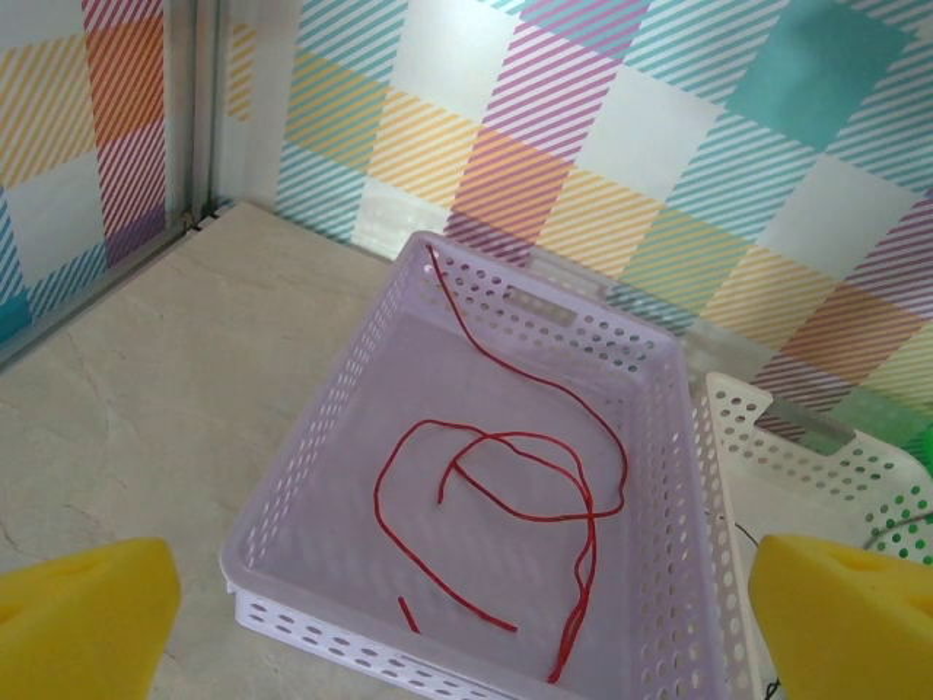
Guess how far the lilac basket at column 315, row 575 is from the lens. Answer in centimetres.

33.9 cm

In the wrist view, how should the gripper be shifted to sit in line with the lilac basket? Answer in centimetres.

left by 8.5 cm, down by 19.5 cm

